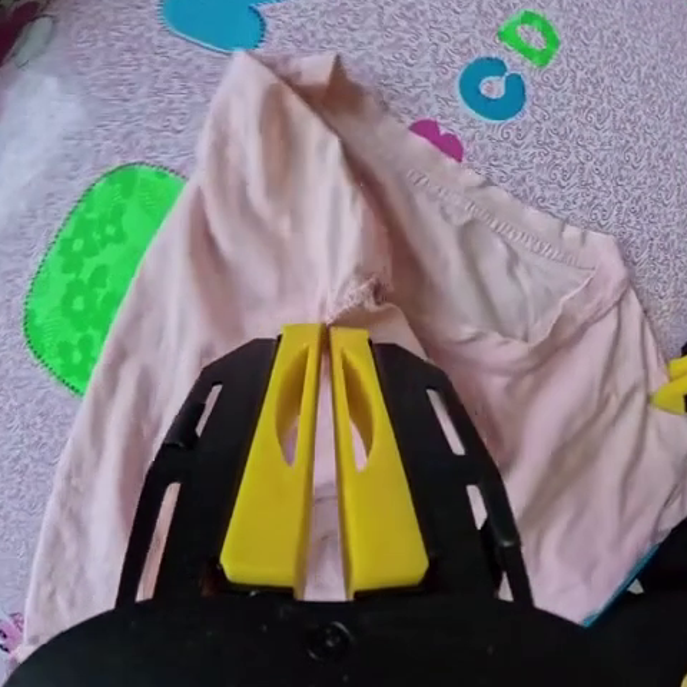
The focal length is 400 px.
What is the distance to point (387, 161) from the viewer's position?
0.18 meters

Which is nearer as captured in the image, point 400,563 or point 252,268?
point 400,563

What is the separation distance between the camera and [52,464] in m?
0.19

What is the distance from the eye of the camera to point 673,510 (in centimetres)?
22.9

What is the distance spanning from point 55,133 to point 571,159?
0.922ft

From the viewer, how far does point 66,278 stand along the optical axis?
174mm

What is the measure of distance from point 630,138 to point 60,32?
344mm

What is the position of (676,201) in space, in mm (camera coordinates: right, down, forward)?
(222, -93, 200)

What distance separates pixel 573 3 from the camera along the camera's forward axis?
0.17 metres

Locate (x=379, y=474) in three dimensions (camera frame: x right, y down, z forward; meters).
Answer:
(0.007, 0.027, 0.078)

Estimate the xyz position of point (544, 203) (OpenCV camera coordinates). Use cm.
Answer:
(10.8, -7.5, 19.1)

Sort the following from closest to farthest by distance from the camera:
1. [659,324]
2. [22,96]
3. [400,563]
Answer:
[400,563], [22,96], [659,324]

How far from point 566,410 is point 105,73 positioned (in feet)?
1.02

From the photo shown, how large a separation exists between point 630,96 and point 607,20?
0.189 ft

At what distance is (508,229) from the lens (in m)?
0.19

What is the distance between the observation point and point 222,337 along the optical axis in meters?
0.18

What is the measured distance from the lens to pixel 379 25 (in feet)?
0.55

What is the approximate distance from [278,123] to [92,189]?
99 mm

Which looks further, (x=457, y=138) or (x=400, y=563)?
(x=457, y=138)

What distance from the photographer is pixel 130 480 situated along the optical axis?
19.1 cm

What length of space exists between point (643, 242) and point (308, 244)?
0.20 meters

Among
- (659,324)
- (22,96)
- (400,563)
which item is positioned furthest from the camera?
(659,324)
